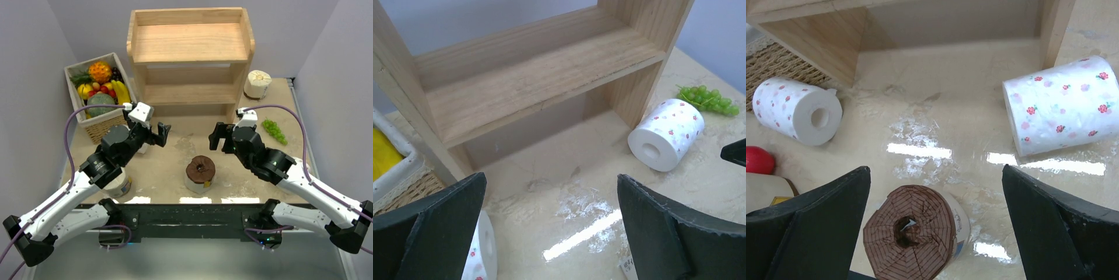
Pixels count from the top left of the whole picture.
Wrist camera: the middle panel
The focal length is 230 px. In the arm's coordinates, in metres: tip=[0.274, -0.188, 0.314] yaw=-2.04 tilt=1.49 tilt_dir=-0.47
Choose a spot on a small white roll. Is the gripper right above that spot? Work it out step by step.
Small white roll: at (666, 141)
Spot straight below the gripper: (557, 261)
Offset right in the image ≈ 0.201 m
Offset up in the image ≈ 0.178 m
Image right, in the arm's axes = (cos(yaw), sin(yaw)) = (cos(-2.04), sin(-2.04)) = (-0.452, -0.892)
Image up, in the arm's axes = (-sin(yaw), cos(yaw)) = (0.892, -0.452)
Move = offset right × image right + offset up × image up = 0.201 × (-0.452, -0.892) + 0.178 × (0.892, -0.452) = (0.068, -0.260) m
New position = tip + move = (0.274, -0.188) + (0.068, -0.260) = (0.342, -0.448) m
Distance to move = √(0.068² + (-0.260)²) = 0.269 m
Lined up (within 0.02 m)? 0.269 ≥ 0.02, so no
